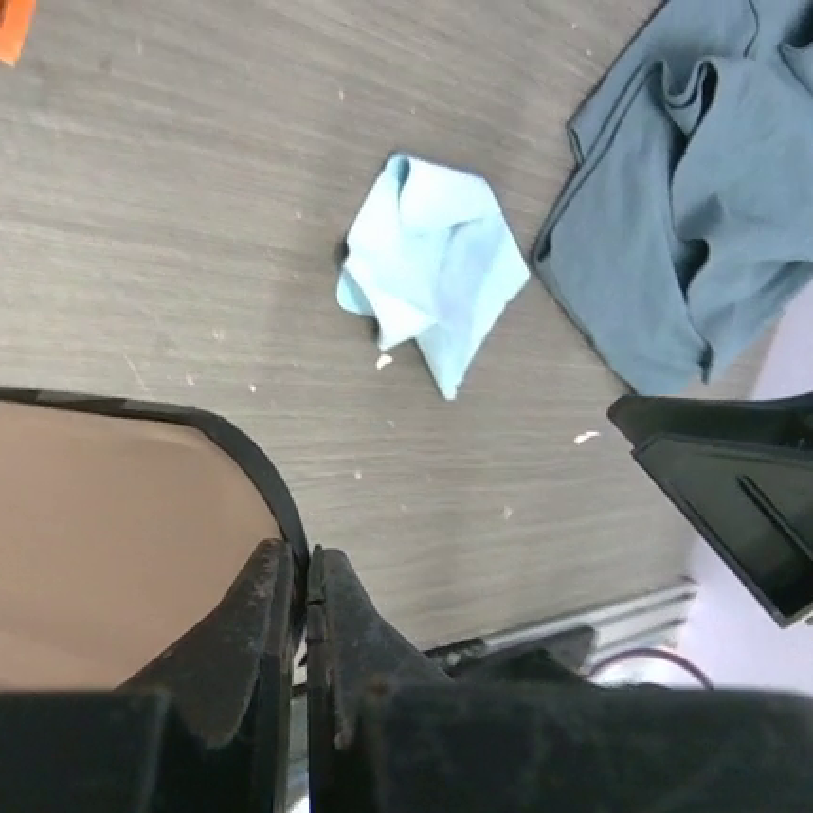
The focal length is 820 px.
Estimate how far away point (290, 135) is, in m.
0.337
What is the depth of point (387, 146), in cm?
37.2
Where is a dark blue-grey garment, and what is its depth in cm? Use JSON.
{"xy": [758, 112], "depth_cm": 52.9}
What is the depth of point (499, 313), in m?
0.466
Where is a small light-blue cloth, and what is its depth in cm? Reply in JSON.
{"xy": [434, 266], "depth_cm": 40.9}
